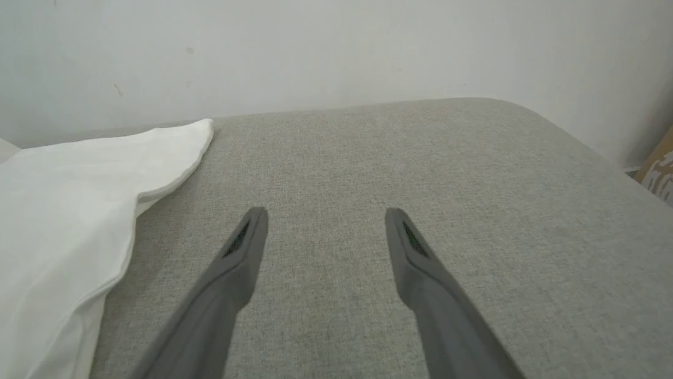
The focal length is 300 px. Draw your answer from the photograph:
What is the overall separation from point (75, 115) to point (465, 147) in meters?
0.573

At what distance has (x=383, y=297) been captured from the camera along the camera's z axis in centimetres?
16.0

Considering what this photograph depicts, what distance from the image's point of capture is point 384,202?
214mm

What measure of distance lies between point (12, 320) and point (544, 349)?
0.255 meters

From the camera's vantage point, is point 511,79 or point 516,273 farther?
point 511,79

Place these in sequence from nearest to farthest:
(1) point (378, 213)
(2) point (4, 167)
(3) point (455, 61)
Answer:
1. (1) point (378, 213)
2. (2) point (4, 167)
3. (3) point (455, 61)

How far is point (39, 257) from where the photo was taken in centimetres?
17.3

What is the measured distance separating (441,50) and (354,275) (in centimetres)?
42.6

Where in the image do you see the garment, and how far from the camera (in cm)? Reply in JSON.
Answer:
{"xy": [28, 216], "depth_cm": 20.3}

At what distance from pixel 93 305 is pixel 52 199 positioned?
0.428 feet

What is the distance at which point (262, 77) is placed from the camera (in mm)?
463

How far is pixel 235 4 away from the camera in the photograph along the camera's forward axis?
0.390m

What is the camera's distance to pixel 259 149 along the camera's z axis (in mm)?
273

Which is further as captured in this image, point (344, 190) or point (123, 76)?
point (123, 76)

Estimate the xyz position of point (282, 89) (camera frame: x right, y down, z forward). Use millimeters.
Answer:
(-87, -160, 479)

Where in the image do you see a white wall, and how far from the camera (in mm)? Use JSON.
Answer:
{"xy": [305, 31], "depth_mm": 425}

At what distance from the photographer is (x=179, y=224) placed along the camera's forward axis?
7.78 inches

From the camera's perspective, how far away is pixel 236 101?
482 millimetres

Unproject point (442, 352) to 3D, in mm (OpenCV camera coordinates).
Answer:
(23, 35, 67)
